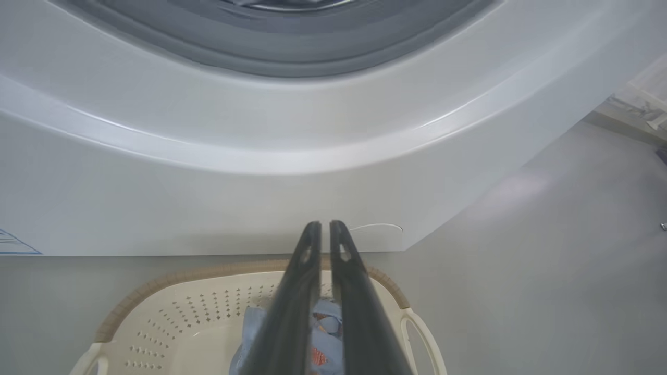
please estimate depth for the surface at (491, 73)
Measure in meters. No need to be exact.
0.16m

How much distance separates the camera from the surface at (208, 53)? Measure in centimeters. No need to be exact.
15cm

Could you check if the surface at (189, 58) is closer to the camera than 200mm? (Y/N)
Y

